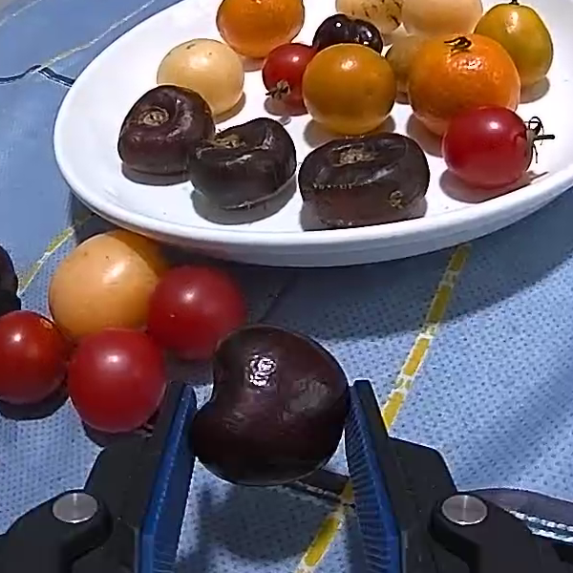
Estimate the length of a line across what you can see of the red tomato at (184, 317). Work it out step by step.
True size: about 2.9 cm
Opposite edges: (159, 343), (227, 275)
Apparent size = sqrt((227 - 159)^2 + (343 - 275)^2) = 96 px
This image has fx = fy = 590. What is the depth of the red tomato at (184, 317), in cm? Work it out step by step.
Distance from the camera = focal length * true size / apparent size = 590 * 2.9 / 96 = 17.8 cm
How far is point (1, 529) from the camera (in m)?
0.15
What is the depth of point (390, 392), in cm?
16.2
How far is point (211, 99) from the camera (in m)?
0.26
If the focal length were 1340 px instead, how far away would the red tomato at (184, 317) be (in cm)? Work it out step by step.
Distance from the camera = focal length * true size / apparent size = 1340 * 2.9 / 96 = 40.5 cm
